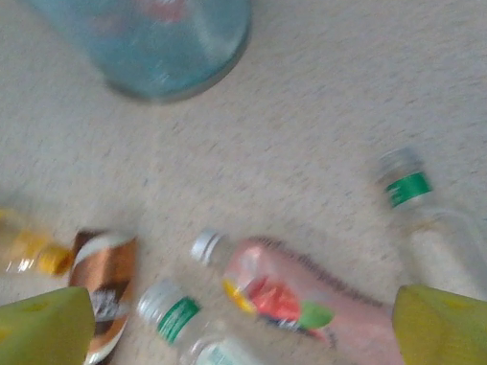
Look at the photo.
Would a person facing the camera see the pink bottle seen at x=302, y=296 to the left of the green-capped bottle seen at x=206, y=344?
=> Yes.
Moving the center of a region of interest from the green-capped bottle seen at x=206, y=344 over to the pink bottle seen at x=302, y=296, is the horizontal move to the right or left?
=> Right.
